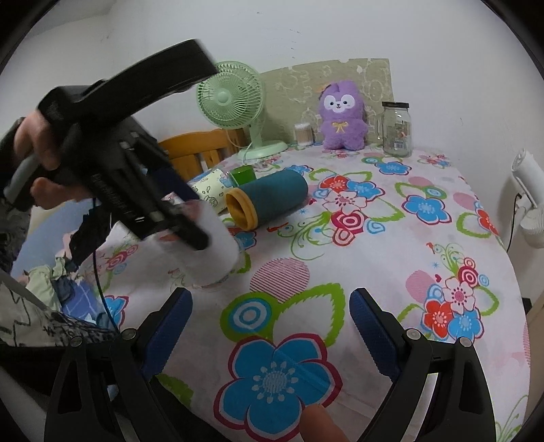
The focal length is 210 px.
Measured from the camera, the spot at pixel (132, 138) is 6 inches away.
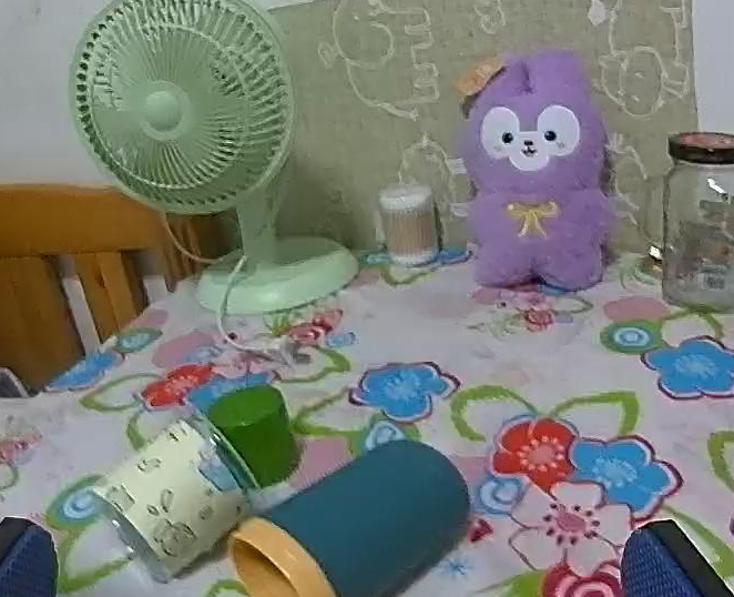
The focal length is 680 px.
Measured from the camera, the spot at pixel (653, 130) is 25 inches away.
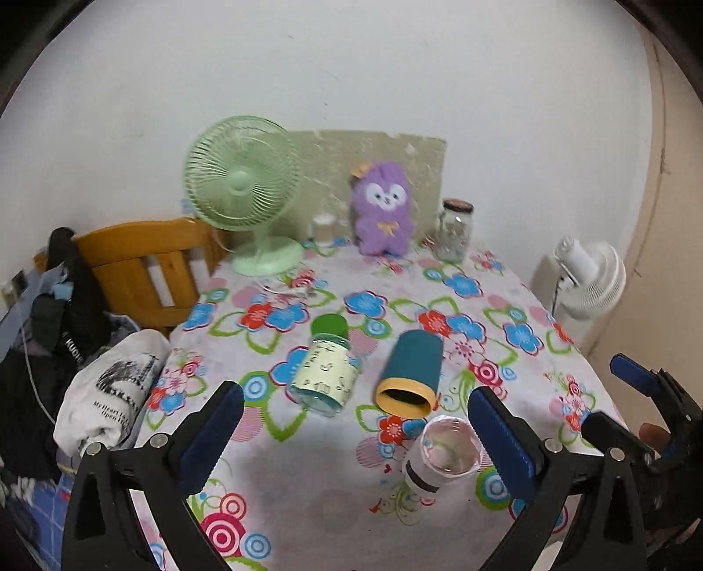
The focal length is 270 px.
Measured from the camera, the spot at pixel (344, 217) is 26 inches away.
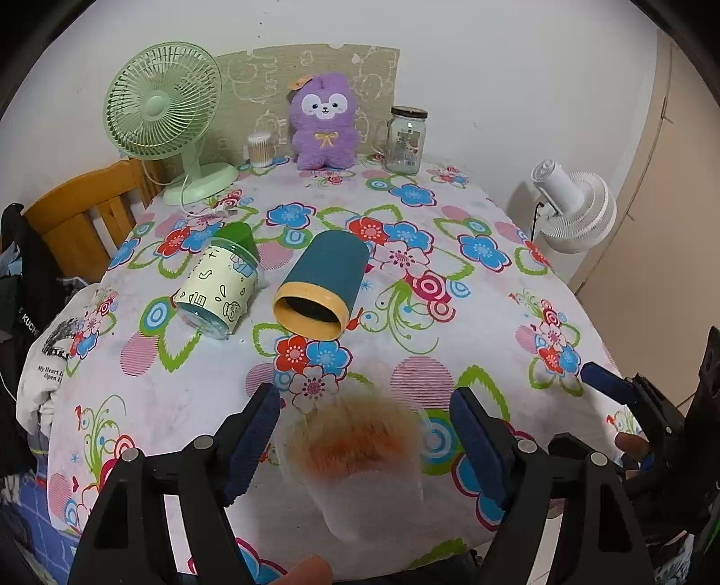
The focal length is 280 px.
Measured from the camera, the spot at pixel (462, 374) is 9 inches away.
